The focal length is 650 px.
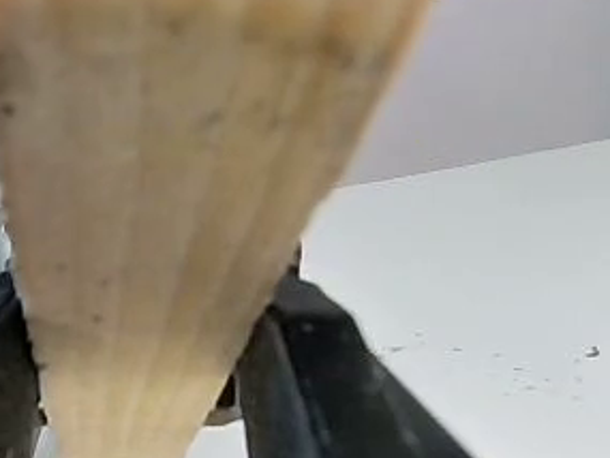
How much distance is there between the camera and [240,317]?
78 millimetres

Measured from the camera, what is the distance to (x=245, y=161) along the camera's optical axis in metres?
0.06

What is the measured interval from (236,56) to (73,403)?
0.06m

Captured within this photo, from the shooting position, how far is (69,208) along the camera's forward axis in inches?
2.33

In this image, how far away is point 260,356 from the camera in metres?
0.08

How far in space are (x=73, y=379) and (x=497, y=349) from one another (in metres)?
0.48

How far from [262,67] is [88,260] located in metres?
0.03

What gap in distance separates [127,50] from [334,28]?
17mm

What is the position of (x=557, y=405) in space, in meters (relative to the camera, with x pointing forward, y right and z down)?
(0.464, 0.159, 0.115)

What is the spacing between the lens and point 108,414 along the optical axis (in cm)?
9.8

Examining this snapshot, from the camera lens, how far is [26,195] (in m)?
0.06

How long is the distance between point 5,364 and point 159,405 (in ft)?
0.10

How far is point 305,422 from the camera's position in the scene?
6.4 cm

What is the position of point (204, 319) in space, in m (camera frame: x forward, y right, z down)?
(0.078, -0.012, 0.011)

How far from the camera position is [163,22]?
0.164ft

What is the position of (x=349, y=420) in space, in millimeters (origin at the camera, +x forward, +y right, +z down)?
(65, 4, 18)

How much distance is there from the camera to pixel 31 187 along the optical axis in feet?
0.19
